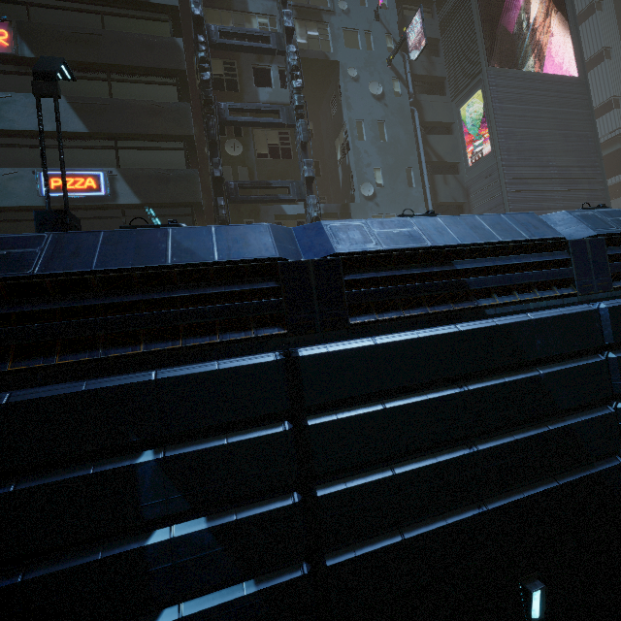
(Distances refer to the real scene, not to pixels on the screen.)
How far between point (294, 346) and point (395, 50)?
22636 millimetres

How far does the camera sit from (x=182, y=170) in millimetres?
13398

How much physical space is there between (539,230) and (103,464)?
8.48 m

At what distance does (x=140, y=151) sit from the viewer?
13.3 metres

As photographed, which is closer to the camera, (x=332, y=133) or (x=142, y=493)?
(x=142, y=493)

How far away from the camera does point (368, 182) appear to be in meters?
18.9

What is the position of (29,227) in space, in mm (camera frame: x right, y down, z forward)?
(-10948, -3233, 12102)

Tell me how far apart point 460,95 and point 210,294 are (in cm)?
2619

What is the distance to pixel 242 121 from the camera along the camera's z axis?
15.4 metres

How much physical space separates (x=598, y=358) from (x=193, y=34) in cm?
2000

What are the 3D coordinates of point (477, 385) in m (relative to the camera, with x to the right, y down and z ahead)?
(2.70, 1.21, 5.01)

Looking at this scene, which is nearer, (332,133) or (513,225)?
(513,225)

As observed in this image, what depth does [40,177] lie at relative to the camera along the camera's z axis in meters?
11.9

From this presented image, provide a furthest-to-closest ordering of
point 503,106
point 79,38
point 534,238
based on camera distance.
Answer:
point 503,106
point 79,38
point 534,238

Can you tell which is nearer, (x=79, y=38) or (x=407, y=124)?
(x=79, y=38)

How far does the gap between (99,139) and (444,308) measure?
15.2m

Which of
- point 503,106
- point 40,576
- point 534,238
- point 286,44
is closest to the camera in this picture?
point 40,576

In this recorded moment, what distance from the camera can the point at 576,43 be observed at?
2261 cm

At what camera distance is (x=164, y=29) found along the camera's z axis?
1402cm

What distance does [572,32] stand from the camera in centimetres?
2259

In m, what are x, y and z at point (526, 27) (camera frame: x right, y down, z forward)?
(18.25, -23.91, 26.25)

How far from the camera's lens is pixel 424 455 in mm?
4758

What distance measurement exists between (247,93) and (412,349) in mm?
18833
